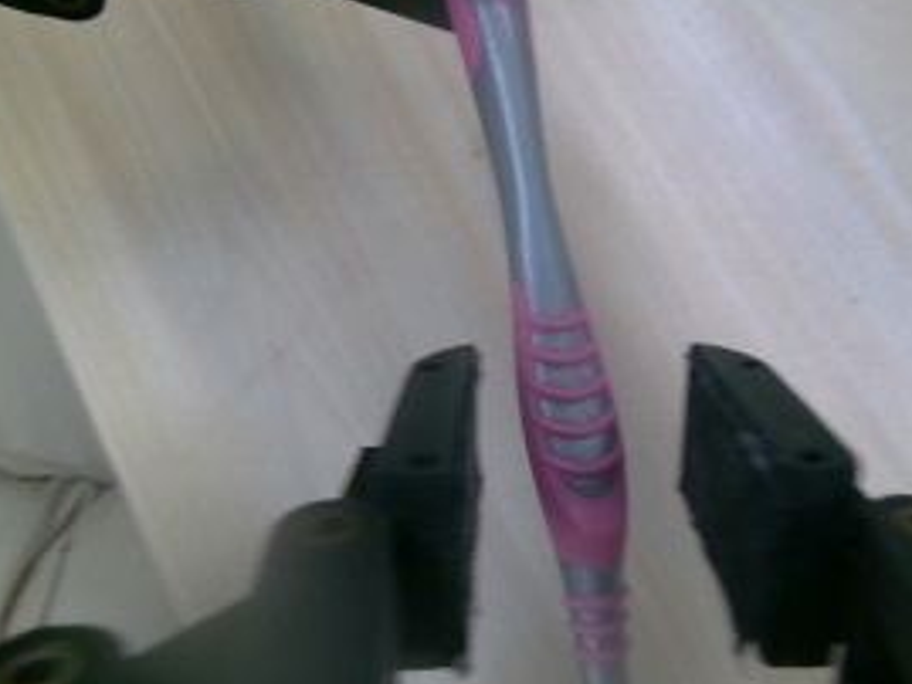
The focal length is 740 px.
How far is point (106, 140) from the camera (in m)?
0.231
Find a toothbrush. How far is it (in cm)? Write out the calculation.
Location: (564, 404)
Opposite edges: (518, 365), (597, 349)
Size in pixels = sqrt((597 - 518)^2 + (365 - 349)^2) = 81 px
True size ≈ 1.1 cm
Distance from the camera = focal length * true size / size in pixels = 740 * 1.1 / 81 = 10.0 cm
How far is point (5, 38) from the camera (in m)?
0.242
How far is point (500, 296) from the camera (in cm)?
19.5
